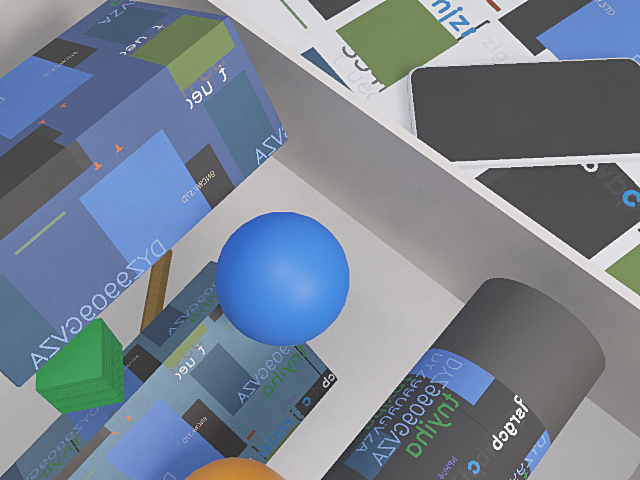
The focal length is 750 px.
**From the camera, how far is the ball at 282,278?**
28.8cm

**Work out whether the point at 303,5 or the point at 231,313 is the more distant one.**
the point at 303,5

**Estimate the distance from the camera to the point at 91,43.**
33.6cm

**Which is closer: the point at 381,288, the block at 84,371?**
the block at 84,371

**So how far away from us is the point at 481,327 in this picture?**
29.0cm

